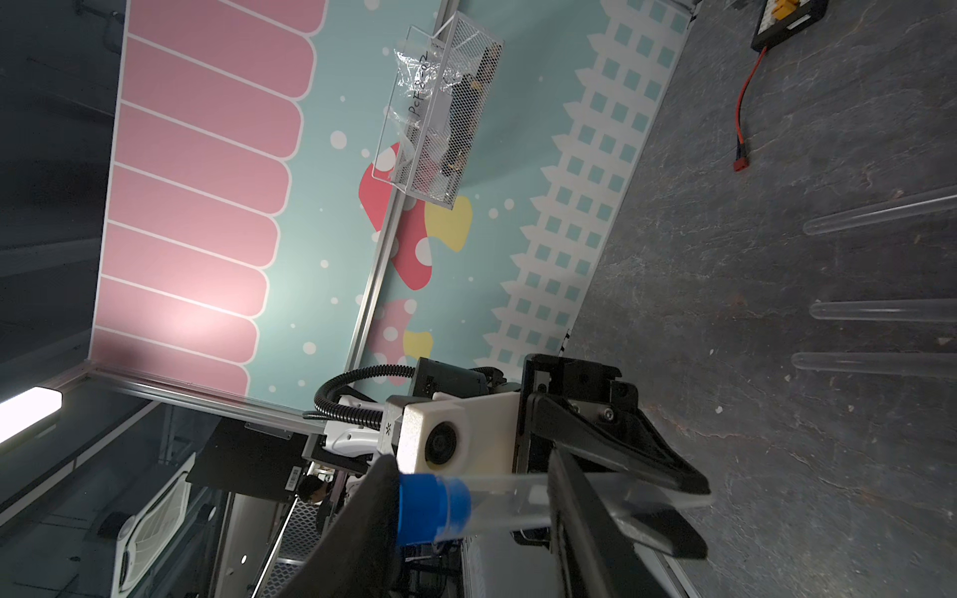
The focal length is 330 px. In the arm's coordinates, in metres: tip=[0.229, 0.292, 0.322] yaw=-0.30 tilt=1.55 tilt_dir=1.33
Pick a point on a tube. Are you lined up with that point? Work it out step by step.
Tube: at (512, 497)
Going straight down, the gripper lands: right of the picture
Error right in the picture: about -0.009 m
Error up in the picture: about 0.005 m
Picture right, in the arm's axes = (cos(yaw), sin(yaw)) = (cos(-0.30), sin(-0.30)) = (0.955, -0.296)
Picture up, in the arm's axes = (-sin(yaw), cos(yaw)) = (0.296, 0.955)
Move = error right * picture right + error up * picture up = -0.009 * (0.955, -0.296) + 0.005 * (0.296, 0.955) = (-0.007, 0.007) m
Target = tip + move = (0.229, 0.292) + (-0.007, 0.007) = (0.222, 0.299) m
Length of the move = sqrt((-0.007)^2 + 0.007^2) = 0.010 m
Lined up (within 0.02 m)? 0.010 < 0.02, so yes
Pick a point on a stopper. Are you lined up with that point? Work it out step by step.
Stopper: at (432, 509)
Going straight down, the gripper lands: right of the picture
Error right in the picture: about -0.007 m
Error up in the picture: about -0.005 m
Picture right, in the arm's axes = (cos(yaw), sin(yaw)) = (cos(-0.30), sin(-0.30)) = (0.955, -0.296)
Picture up, in the arm's axes = (-sin(yaw), cos(yaw)) = (0.296, 0.955)
Move = error right * picture right + error up * picture up = -0.007 * (0.955, -0.296) + (-0.005) * (0.296, 0.955) = (-0.008, -0.003) m
Target = tip + move = (0.229, 0.292) + (-0.008, -0.003) = (0.221, 0.289) m
Length of the move = sqrt((-0.008)^2 + (-0.003)^2) = 0.009 m
Lined up (within 0.02 m)? 0.009 < 0.02, so yes
